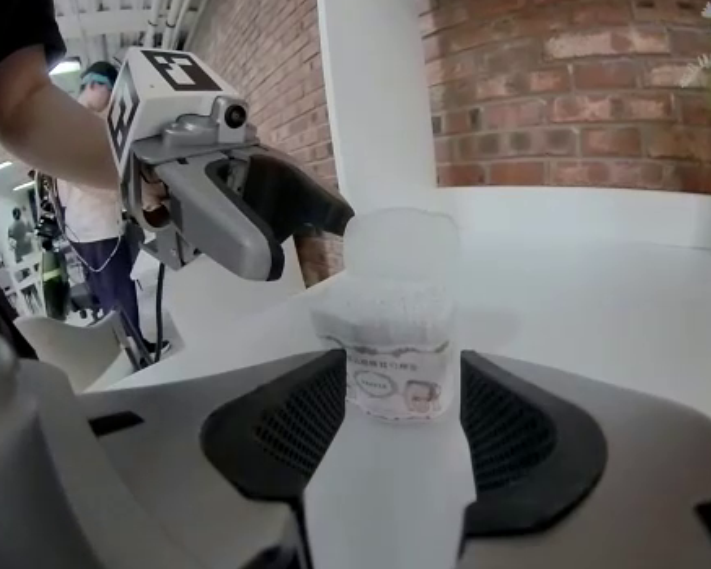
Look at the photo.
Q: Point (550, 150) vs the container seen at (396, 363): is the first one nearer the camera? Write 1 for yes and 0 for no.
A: 0
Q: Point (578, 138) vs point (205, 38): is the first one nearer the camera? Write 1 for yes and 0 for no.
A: 1
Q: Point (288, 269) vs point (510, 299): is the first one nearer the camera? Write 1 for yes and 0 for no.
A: 0
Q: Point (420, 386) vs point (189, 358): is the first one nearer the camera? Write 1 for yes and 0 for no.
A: 1
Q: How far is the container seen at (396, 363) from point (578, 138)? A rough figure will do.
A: around 482 millimetres
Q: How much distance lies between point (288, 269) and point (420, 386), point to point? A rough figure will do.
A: around 849 millimetres
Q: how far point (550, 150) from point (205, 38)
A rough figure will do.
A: around 2382 millimetres
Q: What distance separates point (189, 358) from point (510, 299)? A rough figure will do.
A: around 328 millimetres
